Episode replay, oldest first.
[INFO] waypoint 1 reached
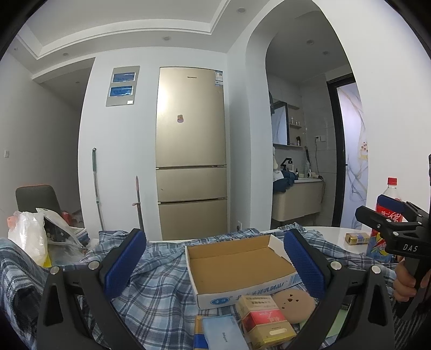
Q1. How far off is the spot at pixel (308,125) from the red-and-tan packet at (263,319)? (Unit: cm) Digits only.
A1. 250

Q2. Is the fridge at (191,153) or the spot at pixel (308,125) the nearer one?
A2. fridge at (191,153)

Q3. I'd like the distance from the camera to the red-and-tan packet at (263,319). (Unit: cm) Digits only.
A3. 15

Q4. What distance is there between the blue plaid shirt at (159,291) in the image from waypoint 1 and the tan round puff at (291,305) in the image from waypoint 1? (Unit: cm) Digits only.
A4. 24

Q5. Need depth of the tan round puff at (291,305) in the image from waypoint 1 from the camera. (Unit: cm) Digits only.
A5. 19

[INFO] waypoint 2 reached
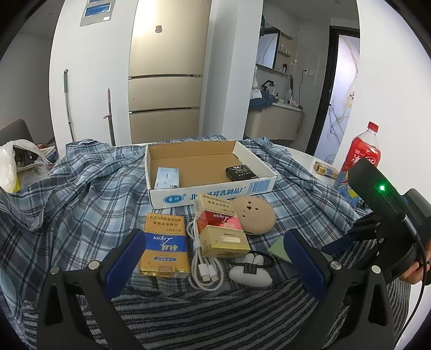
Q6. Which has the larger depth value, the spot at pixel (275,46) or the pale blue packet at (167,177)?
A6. spot at pixel (275,46)

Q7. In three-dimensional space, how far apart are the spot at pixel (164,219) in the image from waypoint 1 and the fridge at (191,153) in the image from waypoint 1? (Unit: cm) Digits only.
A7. 51

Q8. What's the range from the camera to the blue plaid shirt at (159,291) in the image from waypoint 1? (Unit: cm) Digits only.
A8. 25

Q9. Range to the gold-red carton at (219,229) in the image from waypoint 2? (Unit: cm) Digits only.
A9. 19

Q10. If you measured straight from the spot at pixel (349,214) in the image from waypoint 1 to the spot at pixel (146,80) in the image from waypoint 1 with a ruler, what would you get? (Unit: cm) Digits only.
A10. 282

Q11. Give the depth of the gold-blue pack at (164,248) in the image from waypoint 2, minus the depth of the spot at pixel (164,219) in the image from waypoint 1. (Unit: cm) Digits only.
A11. -97

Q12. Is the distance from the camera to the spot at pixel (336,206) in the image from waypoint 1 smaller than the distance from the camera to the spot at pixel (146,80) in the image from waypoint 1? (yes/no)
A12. no

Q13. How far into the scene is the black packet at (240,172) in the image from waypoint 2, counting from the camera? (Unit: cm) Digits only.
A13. 34

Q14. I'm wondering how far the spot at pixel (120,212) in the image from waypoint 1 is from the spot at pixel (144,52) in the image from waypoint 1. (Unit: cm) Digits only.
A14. 186

